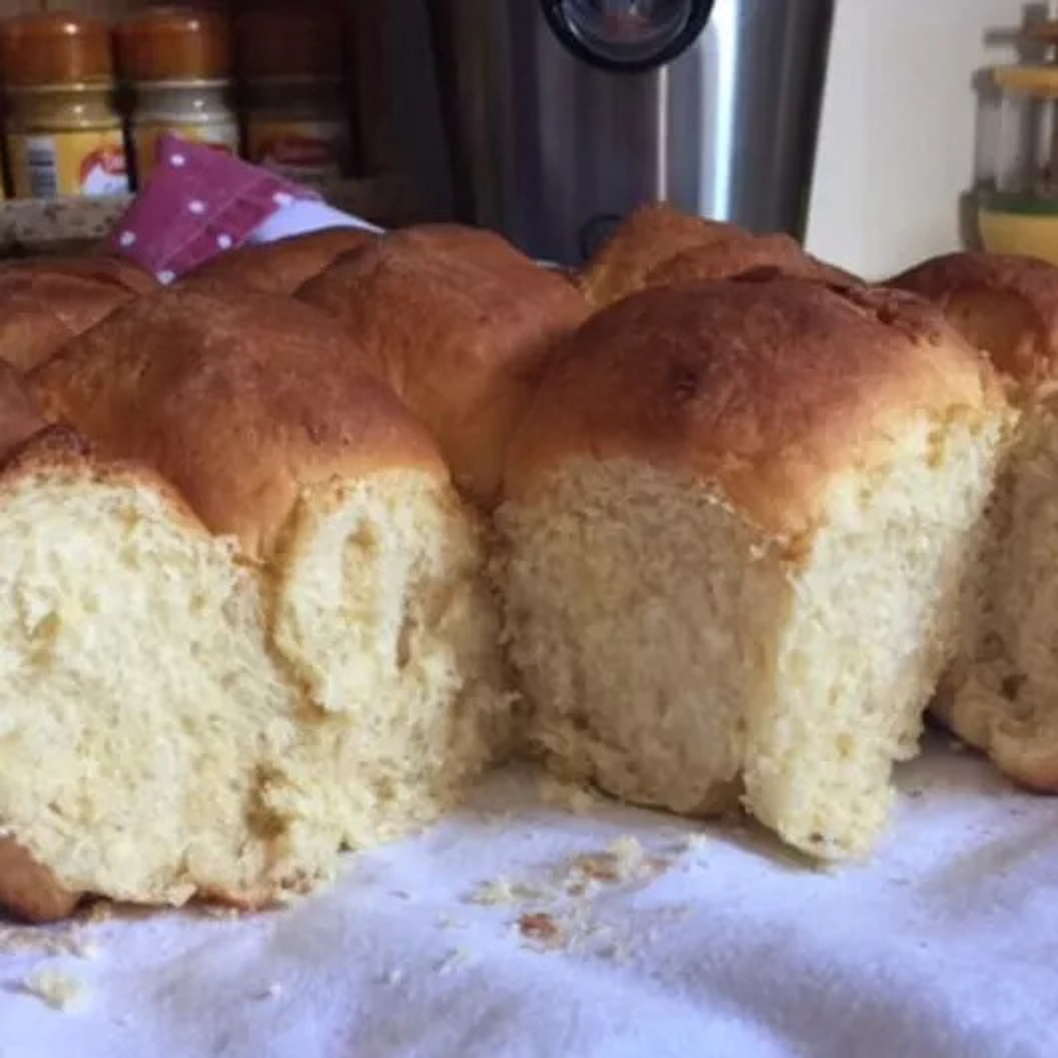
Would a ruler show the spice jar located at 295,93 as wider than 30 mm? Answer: yes
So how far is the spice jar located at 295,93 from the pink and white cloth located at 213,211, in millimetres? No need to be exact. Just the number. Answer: 152
